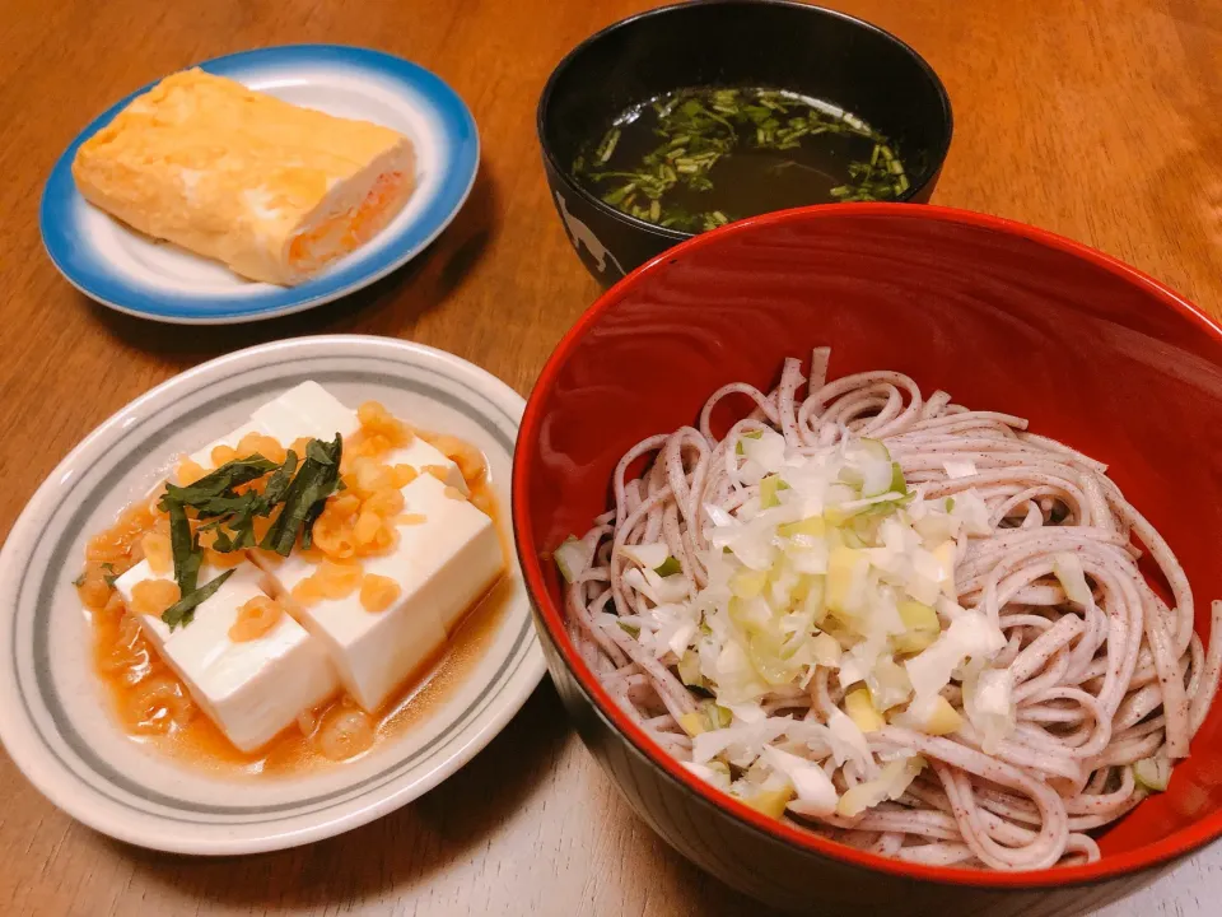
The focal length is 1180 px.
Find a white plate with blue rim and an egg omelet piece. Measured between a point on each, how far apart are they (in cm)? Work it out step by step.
White plate with blue rim: pixel (211, 282), depth ≈ 39.5 cm
Egg omelet piece: pixel (246, 176), depth ≈ 39.7 cm
Offset in the image plane ≈ 3.8 cm
Depth offset = 39.7 - 39.5 = 0.2 cm
Straight-line distance = √(offset in the image plane² + depth offset²) = √(3.8² + 0.2²) = 3.8 cm
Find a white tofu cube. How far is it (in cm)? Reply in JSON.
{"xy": [423, 600], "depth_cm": 30.2}
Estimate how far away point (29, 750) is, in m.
0.282
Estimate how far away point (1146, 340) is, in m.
0.262
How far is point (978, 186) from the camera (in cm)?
41.6
